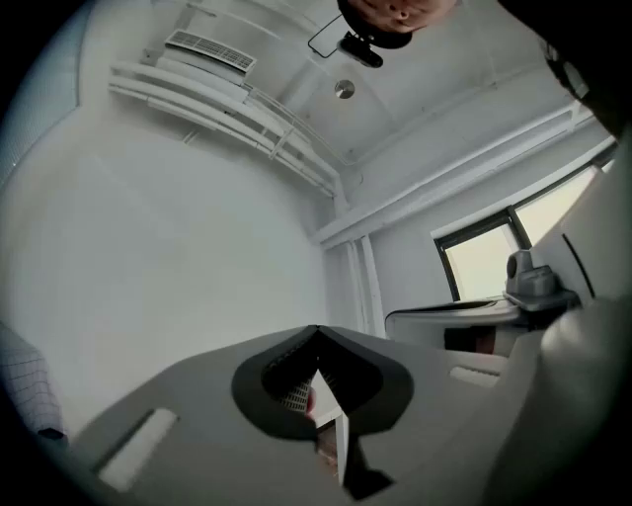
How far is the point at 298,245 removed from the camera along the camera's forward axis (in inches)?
63.08

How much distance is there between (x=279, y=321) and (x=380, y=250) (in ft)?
4.23

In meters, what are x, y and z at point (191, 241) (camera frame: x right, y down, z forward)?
(-0.880, -0.080, 0.868)

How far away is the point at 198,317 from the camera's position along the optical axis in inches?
29.89

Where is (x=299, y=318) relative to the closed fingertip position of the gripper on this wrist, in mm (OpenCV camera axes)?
(-162, 547, 1183)

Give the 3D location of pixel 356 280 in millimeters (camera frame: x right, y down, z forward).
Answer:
(430, 290, 1547)

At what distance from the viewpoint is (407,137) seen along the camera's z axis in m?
1.55

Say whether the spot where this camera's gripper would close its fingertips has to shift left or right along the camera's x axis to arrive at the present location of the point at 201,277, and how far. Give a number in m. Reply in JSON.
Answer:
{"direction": "left", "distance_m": 0.779}

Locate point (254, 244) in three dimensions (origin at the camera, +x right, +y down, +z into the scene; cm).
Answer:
(-53.6, -7.2, 123.0)

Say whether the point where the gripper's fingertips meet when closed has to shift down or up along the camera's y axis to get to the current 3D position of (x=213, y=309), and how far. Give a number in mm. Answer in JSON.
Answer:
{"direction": "down", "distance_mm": 324}

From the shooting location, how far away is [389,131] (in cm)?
170.7

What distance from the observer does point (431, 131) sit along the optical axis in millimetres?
1326

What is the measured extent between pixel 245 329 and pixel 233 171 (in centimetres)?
146.9

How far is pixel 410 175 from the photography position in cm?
104.3

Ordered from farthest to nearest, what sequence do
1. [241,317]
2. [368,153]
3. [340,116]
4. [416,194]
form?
[368,153], [340,116], [416,194], [241,317]

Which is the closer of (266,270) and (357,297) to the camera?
(266,270)

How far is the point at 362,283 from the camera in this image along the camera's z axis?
4.970ft

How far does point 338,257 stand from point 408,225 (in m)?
0.98

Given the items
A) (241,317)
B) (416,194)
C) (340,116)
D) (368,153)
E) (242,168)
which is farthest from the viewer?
(368,153)

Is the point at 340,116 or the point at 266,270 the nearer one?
the point at 266,270

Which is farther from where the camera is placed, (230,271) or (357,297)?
(357,297)

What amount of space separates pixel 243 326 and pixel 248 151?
1891 millimetres

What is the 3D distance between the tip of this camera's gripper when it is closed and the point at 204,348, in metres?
1.07

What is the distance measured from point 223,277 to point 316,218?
139.1cm

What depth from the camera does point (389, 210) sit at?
1.31 metres

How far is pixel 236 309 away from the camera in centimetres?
94.9

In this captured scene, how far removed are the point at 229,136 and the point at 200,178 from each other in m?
0.83
